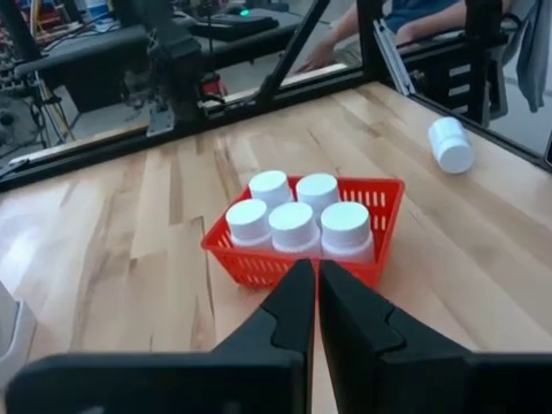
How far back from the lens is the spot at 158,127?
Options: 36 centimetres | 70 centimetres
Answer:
70 centimetres
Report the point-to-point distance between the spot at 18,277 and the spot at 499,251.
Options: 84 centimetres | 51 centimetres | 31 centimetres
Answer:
51 centimetres
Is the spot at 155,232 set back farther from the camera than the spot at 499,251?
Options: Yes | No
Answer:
Yes
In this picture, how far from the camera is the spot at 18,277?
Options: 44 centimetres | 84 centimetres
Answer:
44 centimetres
